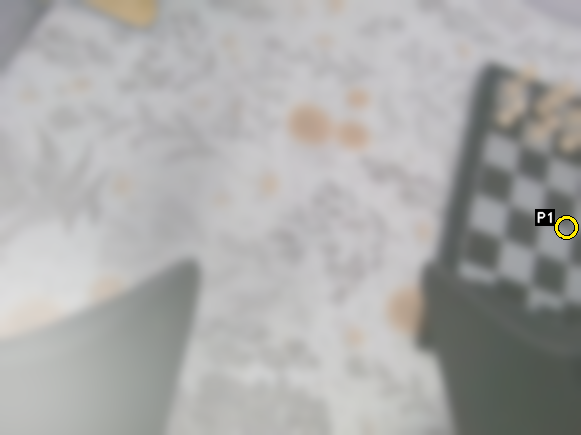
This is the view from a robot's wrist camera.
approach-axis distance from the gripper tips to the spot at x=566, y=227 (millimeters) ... 137
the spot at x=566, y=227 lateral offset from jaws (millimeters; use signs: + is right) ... 224
